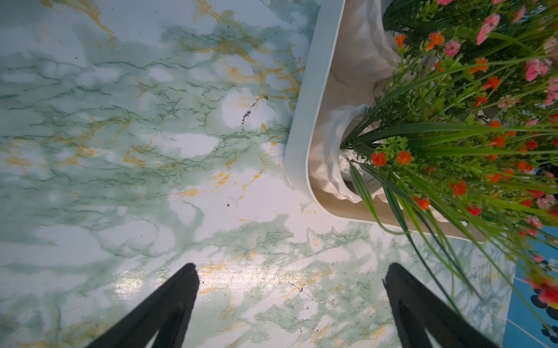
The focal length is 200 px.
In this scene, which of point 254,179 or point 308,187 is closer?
point 308,187

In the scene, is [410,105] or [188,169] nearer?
[410,105]

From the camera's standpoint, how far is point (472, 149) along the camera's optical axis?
128 mm

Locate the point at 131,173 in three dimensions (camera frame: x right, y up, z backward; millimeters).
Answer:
(-144, -8, -178)

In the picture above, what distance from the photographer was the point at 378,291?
0.325 m

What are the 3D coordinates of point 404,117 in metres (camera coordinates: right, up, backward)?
(0.084, 0.032, -0.141)

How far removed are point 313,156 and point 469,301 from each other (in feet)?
1.850

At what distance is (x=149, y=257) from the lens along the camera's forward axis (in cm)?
18.9

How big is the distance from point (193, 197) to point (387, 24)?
247 millimetres

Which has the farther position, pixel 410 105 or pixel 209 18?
pixel 209 18

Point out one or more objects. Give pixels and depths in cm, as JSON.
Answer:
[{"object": "bare marbled table", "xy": [135, 156], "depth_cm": 17.8}]

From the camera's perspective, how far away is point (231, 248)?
220 millimetres

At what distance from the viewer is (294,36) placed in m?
0.230

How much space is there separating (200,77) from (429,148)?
0.678ft

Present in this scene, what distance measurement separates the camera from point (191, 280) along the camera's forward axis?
9.1cm

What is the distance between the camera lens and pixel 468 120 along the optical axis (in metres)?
0.131

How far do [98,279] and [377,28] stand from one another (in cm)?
32.9

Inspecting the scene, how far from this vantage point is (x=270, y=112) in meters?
0.227
